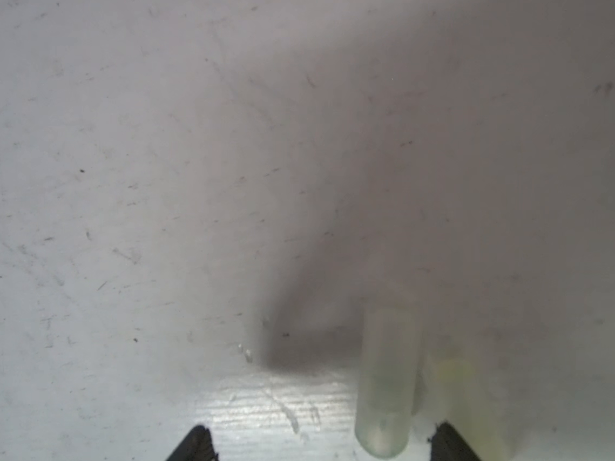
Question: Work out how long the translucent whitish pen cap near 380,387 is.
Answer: About 4.6 centimetres

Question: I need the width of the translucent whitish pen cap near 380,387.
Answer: About 1.7 centimetres

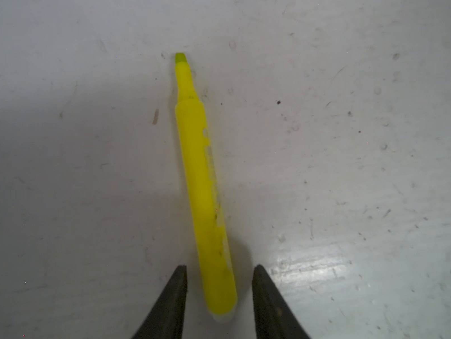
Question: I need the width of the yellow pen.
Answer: About 1.4 centimetres

